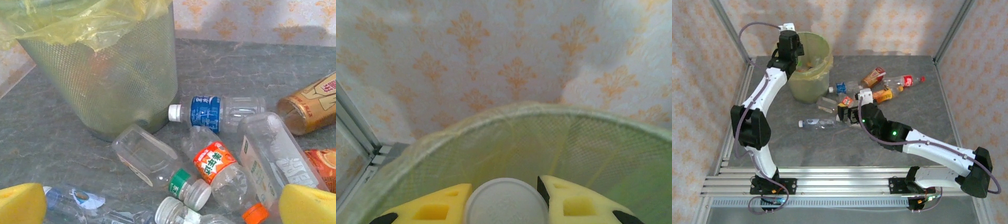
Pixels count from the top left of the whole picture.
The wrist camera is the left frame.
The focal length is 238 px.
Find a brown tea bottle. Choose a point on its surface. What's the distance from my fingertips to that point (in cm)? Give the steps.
Where the fingertips would meet: at (162, 195), depth ≈ 9.3 cm
Brown tea bottle: at (320, 99), depth ≈ 35.6 cm
Forward = object depth - fingertip depth = 35.6 - 9.3 = 26.3 cm
Right of the fingertips ≈ 24.0 cm
Down from the fingertips ≈ -4.6 cm
Total distance = √(forward² + right² + down²) = √(26.3² + 24.0² + (-4.6)²) = 35.9 cm
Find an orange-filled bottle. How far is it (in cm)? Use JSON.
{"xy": [332, 169], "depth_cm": 28.7}
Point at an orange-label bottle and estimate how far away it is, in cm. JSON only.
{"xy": [216, 164], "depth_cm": 32.0}
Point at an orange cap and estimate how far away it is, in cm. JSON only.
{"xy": [255, 215], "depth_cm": 28.7}
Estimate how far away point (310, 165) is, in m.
0.271
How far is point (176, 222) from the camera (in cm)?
29.4
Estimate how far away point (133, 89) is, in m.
0.348
